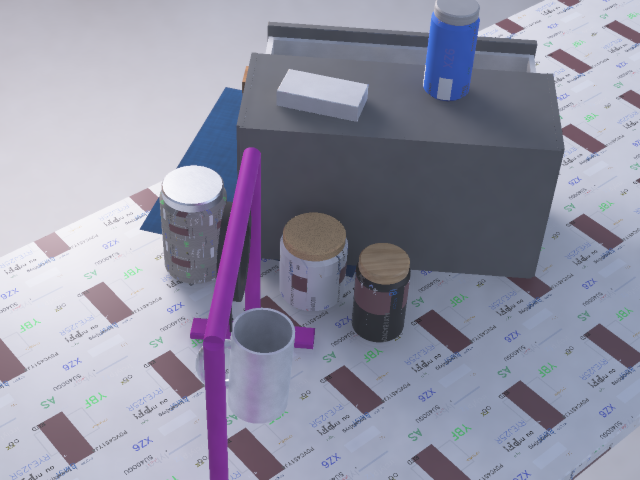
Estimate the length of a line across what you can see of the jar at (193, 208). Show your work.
True size ~ 16.0 cm
Opposite edges: (193, 166), (193, 283)
Size in the image = 283 - 166 = 117 px
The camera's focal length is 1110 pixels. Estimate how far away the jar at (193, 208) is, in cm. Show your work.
Distance from the camera = focal length * true size / size in the image = 1110 * 16.0 / 117 = 151.8 cm
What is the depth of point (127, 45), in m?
3.44
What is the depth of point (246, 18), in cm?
357.6
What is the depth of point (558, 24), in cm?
203.7
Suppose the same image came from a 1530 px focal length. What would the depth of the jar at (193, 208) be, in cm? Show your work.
Distance from the camera = focal length * true size / size in the image = 1530 * 16.0 / 117 = 209.2 cm
